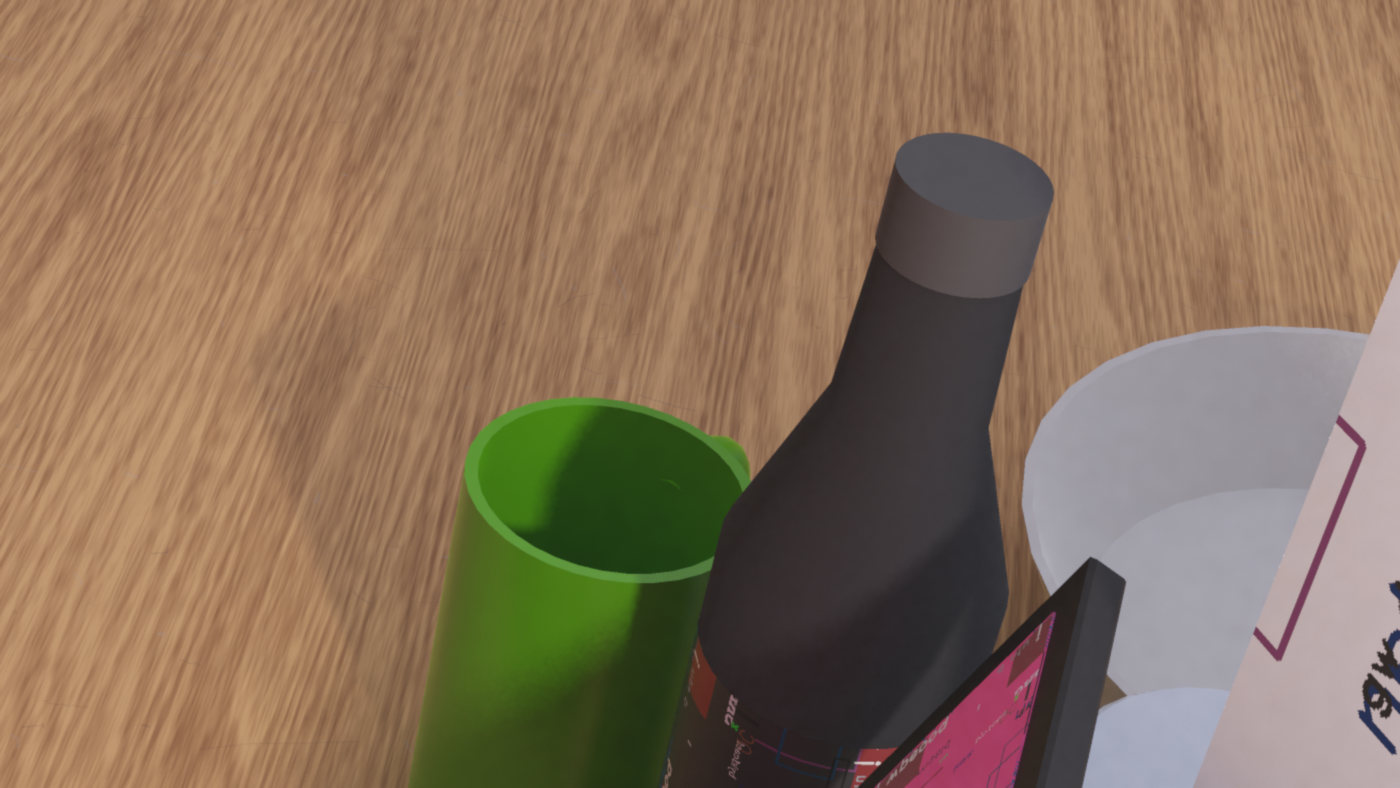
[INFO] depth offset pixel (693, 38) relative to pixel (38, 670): 329 mm
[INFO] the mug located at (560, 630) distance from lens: 632 mm
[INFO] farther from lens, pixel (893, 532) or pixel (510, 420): pixel (510, 420)
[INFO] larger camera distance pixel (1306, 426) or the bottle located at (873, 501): pixel (1306, 426)
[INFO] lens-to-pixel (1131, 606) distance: 811 mm
